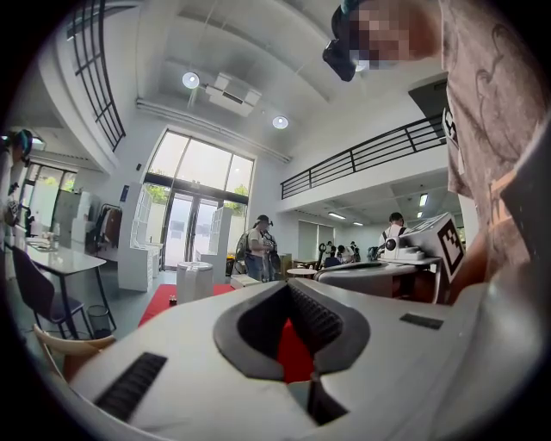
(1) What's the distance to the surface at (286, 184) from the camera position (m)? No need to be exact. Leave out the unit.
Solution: 5.1
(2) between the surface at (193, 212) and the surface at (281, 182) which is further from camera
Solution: surface at (281, 182)
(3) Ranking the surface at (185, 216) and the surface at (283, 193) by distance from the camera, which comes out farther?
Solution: surface at (283, 193)
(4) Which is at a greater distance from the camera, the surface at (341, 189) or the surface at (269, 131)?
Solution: surface at (269, 131)
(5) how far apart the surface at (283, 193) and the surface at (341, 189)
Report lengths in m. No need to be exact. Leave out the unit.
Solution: 2.5
